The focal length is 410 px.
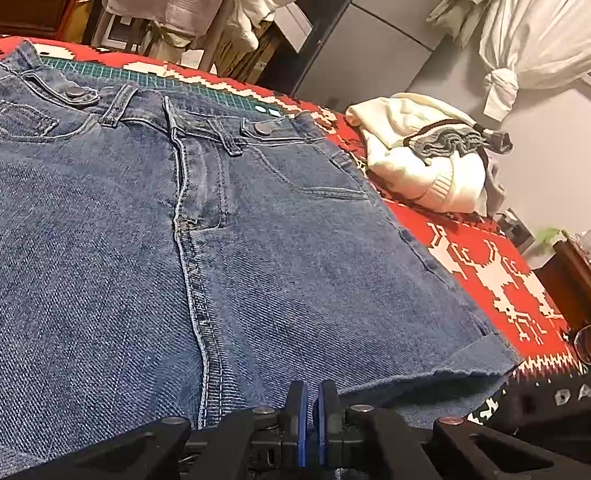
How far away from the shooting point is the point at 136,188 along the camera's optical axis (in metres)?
0.231

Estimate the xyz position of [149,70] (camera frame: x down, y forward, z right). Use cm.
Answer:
(-19.2, 40.8, -16.1)

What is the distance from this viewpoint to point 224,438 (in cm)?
8.2

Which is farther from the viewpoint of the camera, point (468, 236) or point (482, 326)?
point (468, 236)

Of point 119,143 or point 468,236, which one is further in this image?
point 468,236

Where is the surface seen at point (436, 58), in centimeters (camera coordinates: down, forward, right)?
(-88.0, 173.7, 64.8)

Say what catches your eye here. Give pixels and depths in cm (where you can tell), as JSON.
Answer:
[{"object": "green cutting mat", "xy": [150, 80]}, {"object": "cream knitted garment", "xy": [419, 176], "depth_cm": 41.4}, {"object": "red patterned blanket", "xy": [492, 264], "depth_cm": 43.9}]

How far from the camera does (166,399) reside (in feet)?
0.484

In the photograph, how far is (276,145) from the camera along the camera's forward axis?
359mm

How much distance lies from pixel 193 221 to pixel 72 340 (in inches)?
4.10

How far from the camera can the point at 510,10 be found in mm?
1300

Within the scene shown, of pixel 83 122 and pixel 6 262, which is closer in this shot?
pixel 6 262

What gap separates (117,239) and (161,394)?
87 millimetres

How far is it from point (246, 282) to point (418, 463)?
0.157 meters

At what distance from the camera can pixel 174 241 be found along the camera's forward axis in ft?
0.701

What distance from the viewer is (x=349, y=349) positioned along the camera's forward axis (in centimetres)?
21.7

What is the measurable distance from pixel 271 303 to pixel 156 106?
0.612 ft

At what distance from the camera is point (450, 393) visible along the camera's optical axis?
0.231m
